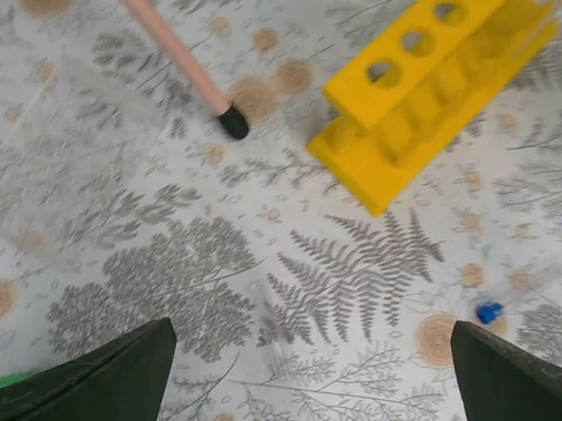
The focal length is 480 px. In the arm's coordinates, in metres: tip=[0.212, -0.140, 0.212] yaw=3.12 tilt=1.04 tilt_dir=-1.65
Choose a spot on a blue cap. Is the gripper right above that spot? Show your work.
Blue cap: pixel (490, 310)
Going straight down, the gripper lands at: (284, 342)
Offset right in the image: about 0.155 m
Offset up in the image: about 0.024 m
Image right, in the arm's axes = (cos(yaw), sin(yaw)) = (cos(3.12), sin(3.12)) = (-1.000, 0.022)
Image up, in the arm's axes = (-sin(yaw), cos(yaw)) = (-0.022, -1.000)
Move = offset right * image right + offset up * image up = 0.155 * (-1.000, 0.022) + 0.024 * (-0.022, -1.000) = (-0.156, -0.021) m
Target = tip + move = (0.212, -0.140) + (-0.156, -0.021) = (0.056, -0.161) m
Distance to move = sqrt((-0.156)^2 + (-0.021)^2) = 0.157 m
Lined up (within 0.02 m)? 0.157 >= 0.02, so no
